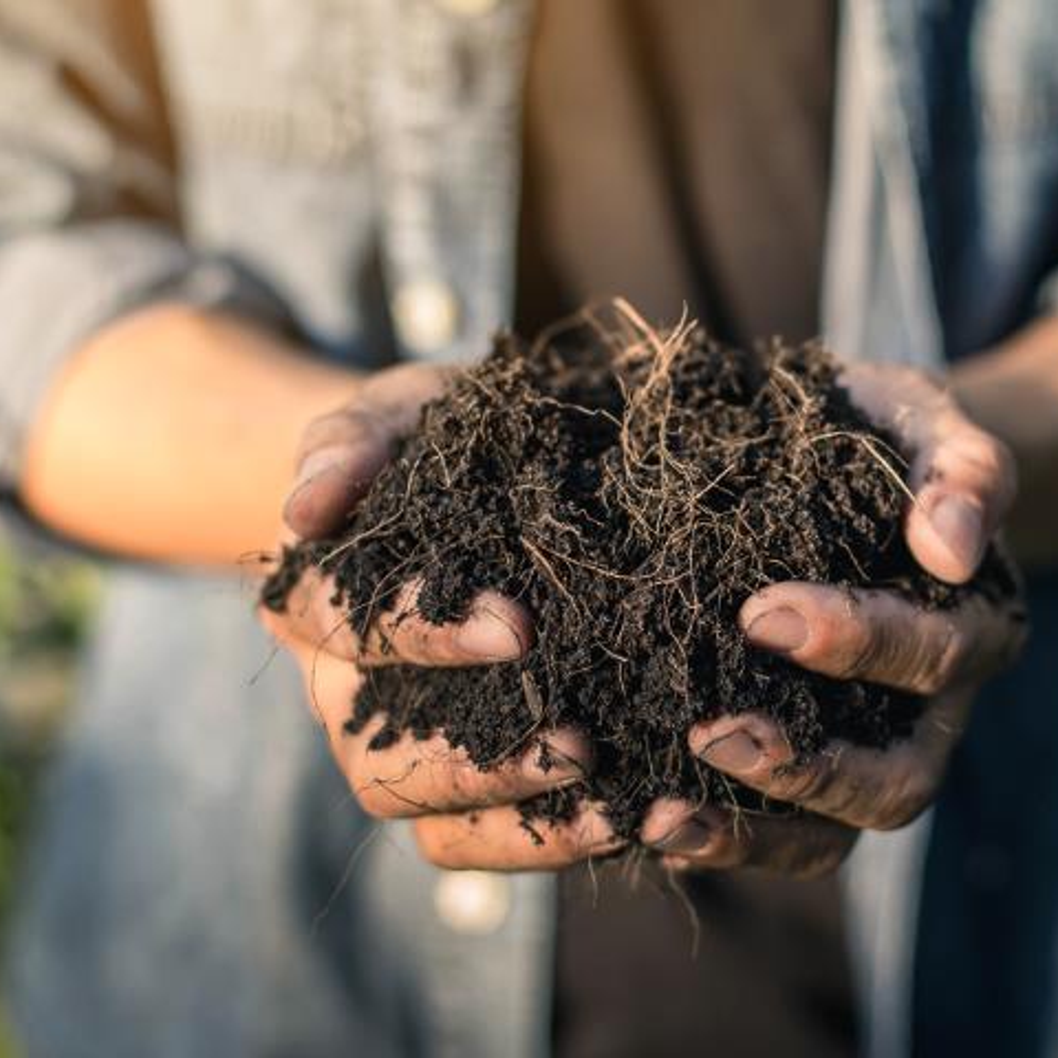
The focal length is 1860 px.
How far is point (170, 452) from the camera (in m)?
0.565
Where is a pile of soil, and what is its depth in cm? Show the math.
Location: (633, 549)
Edge pixels: (263, 596), (997, 556)
Size in pixels = √((997 - 263)² + (596 - 556)²) = 735 px
Physical size ≈ 18.0 cm
Distance = focal length × physical size / size in pixels = 1860 × 18.0 / 735 = 45.6 cm
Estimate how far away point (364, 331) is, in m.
0.614
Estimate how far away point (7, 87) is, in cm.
59.3
